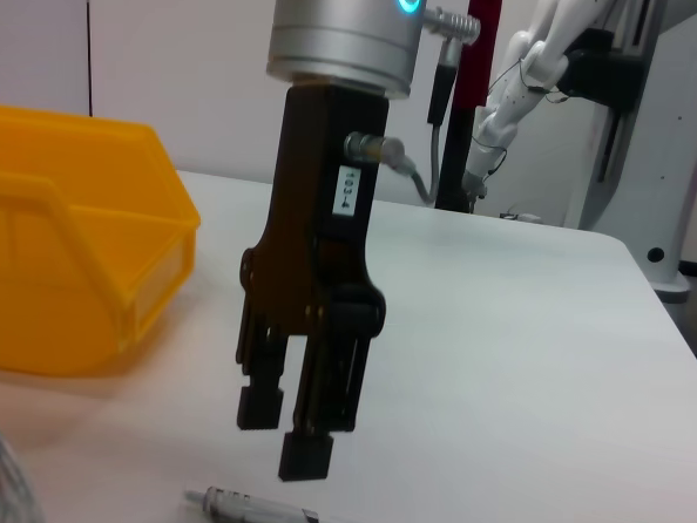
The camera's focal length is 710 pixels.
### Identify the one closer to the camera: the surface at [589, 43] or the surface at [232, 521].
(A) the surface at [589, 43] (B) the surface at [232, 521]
B

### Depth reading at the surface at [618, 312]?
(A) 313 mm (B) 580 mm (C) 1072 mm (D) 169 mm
B

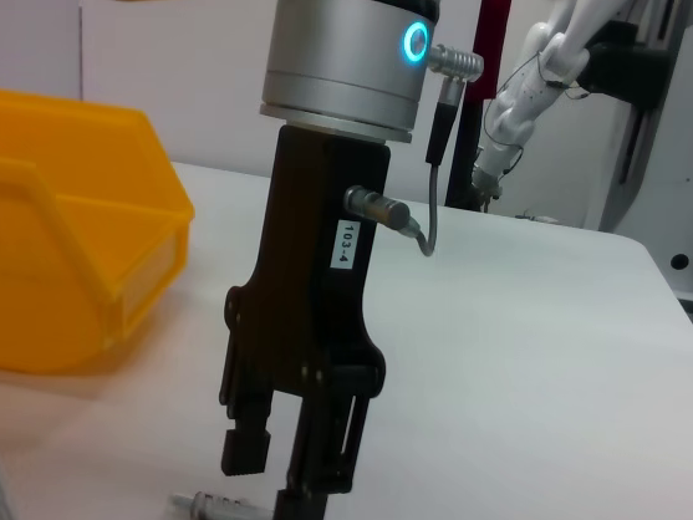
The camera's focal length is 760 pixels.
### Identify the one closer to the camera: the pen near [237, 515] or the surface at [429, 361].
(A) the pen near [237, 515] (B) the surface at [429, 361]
A

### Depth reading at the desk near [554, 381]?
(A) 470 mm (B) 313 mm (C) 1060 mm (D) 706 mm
A

